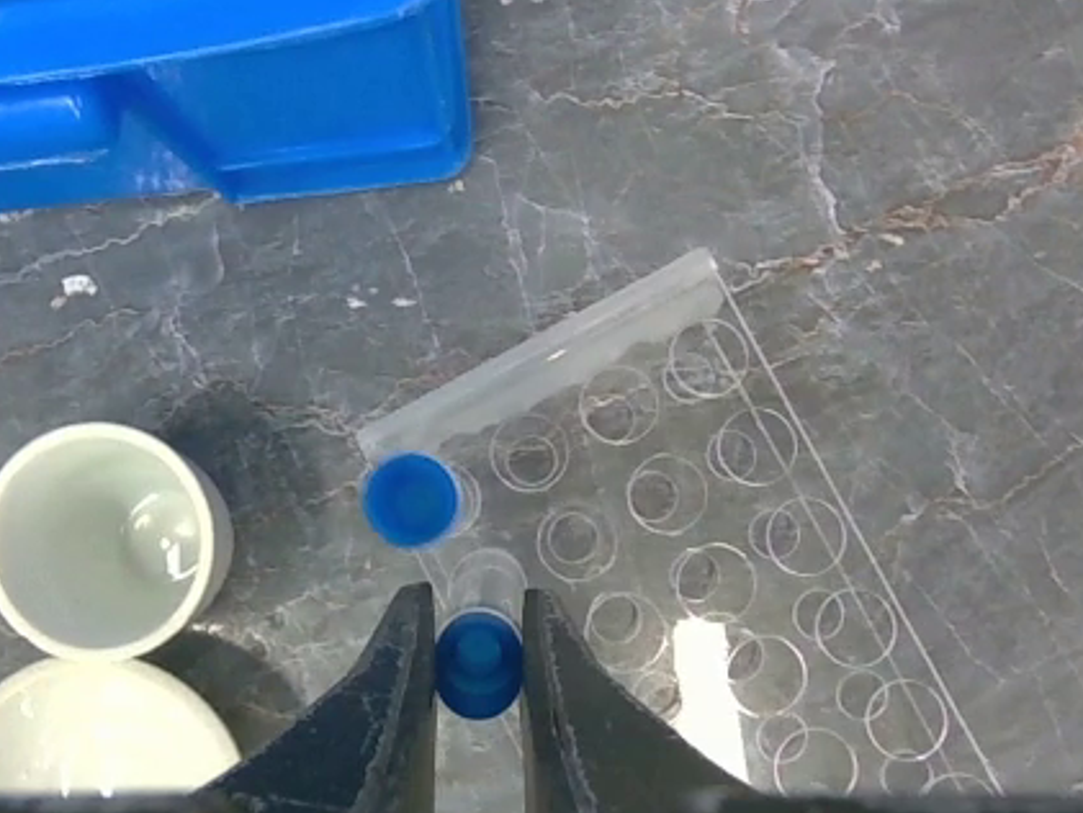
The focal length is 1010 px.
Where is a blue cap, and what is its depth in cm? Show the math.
Position in the image: (482, 652)
Edge pixels: (478, 611), (478, 719)
Span in the image = 719 - 611 = 108 px
Actual span ≈ 1.4 cm
Distance from the camera = focal length × actual span / span in the image = 1010 × 1.4 / 108 = 13.1 cm
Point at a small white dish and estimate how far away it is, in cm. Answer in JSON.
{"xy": [75, 726], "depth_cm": 20.3}
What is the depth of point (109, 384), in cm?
22.7
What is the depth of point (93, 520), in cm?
20.8
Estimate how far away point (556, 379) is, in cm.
22.0
